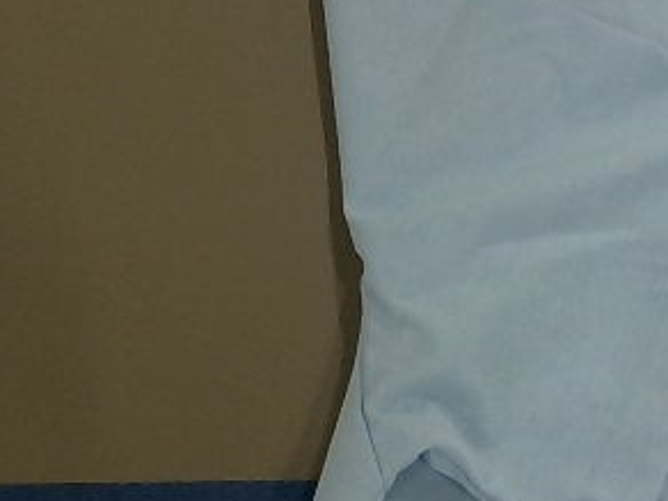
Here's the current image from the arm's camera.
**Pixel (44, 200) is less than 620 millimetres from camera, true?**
yep

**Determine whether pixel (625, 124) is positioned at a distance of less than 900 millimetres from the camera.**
yep

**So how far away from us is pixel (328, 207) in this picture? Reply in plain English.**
Along the camera's viewing axis, pixel (328, 207) is 356 millimetres out.

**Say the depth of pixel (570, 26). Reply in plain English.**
Pixel (570, 26) appears at a camera distance of 392 millimetres.

